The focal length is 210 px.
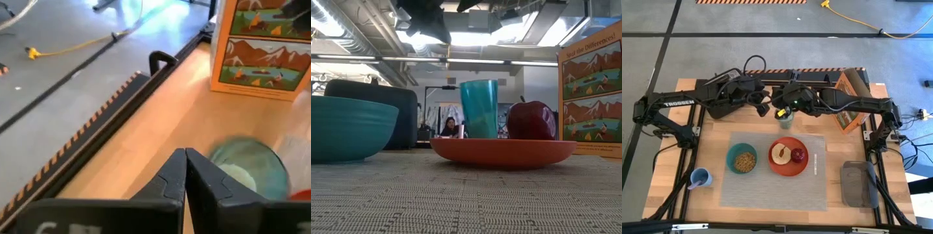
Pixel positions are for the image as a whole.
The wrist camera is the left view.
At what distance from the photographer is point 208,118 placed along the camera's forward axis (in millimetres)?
462

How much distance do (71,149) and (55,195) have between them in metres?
1.085

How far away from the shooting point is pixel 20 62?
2.061 metres

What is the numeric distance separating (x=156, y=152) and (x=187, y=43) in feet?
1.156

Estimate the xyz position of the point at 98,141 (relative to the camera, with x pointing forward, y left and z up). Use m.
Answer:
(0.432, 0.115, -0.050)

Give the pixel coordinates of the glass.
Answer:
(249, 170)

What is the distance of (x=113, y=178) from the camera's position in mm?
395

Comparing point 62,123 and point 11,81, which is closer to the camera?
point 62,123

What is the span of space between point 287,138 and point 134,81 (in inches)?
57.03

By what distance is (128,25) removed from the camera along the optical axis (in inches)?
93.60

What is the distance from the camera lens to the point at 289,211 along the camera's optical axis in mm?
34

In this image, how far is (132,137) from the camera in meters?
0.446

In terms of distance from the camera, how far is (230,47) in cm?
41.2

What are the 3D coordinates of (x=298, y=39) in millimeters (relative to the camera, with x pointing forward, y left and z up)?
(367, -259, 139)

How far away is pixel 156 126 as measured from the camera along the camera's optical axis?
458 millimetres

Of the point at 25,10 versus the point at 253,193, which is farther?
the point at 25,10

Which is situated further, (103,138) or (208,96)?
(208,96)

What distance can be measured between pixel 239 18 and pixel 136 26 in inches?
85.79
